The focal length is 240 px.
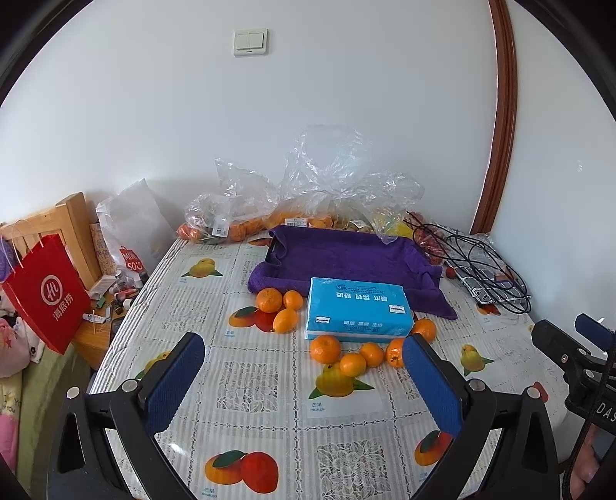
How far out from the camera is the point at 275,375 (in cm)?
29.2

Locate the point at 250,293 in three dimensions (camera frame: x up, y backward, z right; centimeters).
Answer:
(-4.7, -41.8, -9.6)

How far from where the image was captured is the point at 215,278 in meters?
0.445

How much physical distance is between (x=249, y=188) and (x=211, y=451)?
1.498 feet

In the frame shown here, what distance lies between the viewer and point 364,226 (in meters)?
0.579

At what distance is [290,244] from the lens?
1.813ft

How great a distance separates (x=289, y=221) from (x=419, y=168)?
16.80 inches

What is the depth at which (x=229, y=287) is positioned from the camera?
428mm

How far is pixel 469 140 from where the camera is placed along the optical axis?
539mm

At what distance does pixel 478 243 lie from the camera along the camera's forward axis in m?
0.550

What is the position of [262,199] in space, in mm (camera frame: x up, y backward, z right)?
(141, -468, -85)

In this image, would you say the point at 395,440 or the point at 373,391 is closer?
the point at 395,440

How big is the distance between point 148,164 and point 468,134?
3.315 ft

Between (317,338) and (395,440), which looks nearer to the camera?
(395,440)

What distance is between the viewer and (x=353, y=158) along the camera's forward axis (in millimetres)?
474

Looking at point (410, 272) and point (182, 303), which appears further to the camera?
point (410, 272)

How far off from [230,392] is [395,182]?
0.441 m

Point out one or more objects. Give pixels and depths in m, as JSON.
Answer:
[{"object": "blue tissue pack", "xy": [356, 310], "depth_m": 0.321}, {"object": "purple towel-lined tray", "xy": [347, 254], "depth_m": 0.539}]
